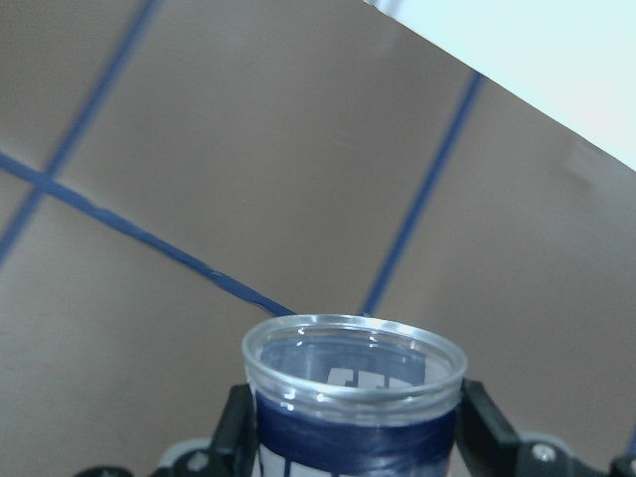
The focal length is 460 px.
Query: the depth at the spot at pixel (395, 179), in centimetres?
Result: 34.8 centimetres
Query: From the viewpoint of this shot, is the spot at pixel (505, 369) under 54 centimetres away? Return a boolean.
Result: true
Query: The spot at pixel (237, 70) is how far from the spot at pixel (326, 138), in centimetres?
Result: 8.3 centimetres
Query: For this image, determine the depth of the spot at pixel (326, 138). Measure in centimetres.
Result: 34.3 centimetres
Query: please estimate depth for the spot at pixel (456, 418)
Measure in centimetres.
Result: 14.5 centimetres
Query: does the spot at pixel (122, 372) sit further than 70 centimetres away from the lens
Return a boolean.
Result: false
